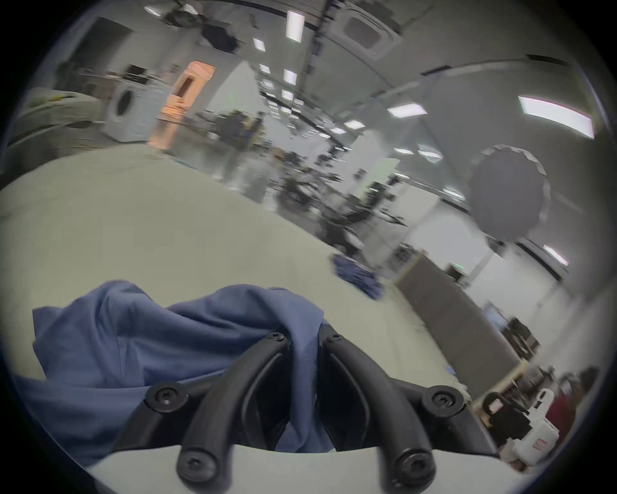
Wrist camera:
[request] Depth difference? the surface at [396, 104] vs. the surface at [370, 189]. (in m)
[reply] Close to 2.21 m.
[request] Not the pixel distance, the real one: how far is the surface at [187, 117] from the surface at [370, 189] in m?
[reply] Looks like 6.62 m.
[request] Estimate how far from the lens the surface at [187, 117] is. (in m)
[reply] The surface at [187, 117] sits about 4.40 m away.
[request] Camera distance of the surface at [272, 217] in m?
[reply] 0.85 m, roughly.
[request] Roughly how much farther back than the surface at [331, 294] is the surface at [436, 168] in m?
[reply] The surface at [436, 168] is farther by 6.33 m.
